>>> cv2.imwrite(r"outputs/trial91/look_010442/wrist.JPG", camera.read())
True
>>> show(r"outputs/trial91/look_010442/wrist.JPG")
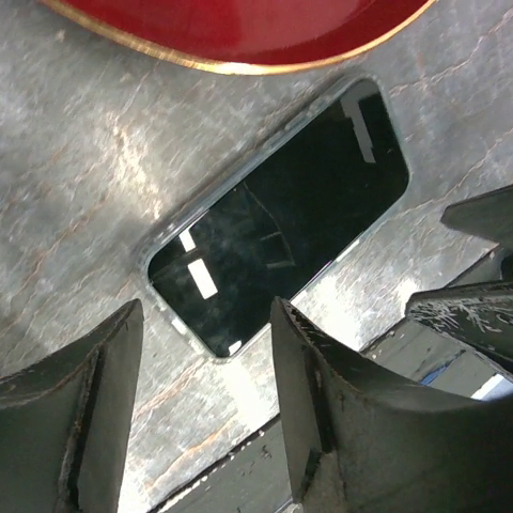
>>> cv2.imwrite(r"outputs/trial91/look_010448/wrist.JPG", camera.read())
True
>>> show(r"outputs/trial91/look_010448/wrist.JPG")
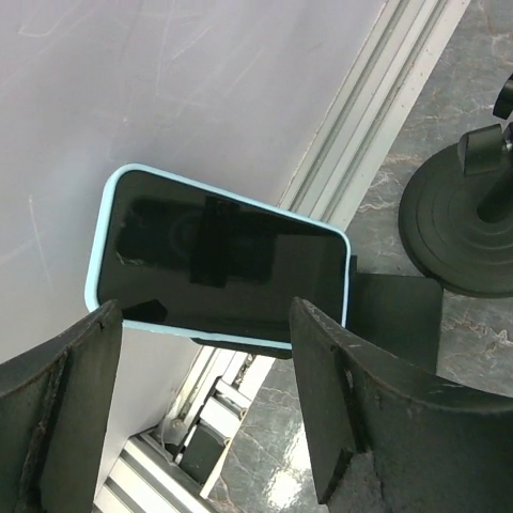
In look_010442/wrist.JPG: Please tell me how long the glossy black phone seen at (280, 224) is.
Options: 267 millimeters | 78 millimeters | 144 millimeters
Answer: 144 millimeters
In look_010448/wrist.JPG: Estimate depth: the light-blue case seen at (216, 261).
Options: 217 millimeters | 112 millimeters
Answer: 217 millimeters
